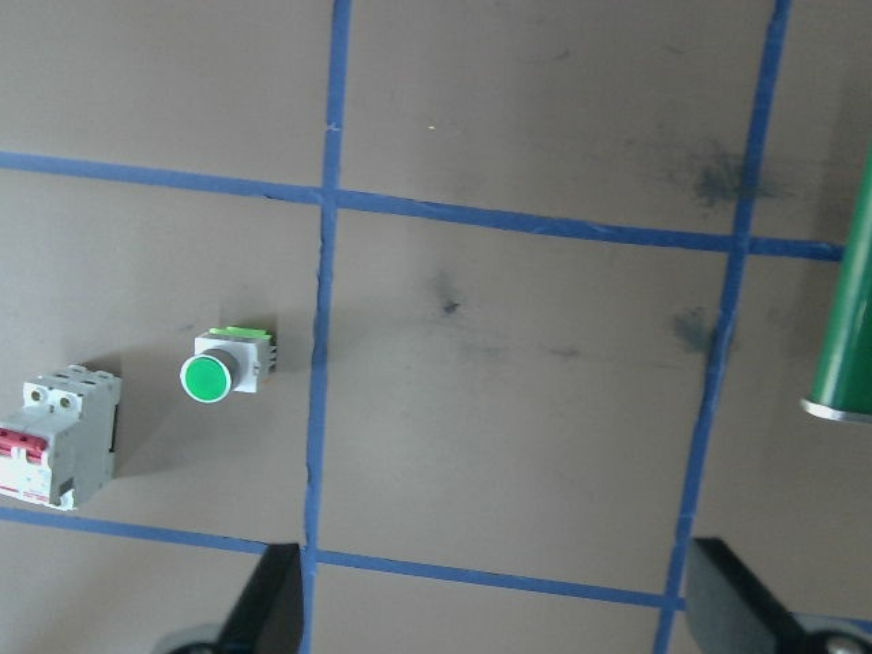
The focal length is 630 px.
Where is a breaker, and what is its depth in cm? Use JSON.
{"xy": [59, 439], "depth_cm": 35.6}
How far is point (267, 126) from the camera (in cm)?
37.3
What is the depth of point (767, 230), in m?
0.37
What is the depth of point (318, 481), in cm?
41.7
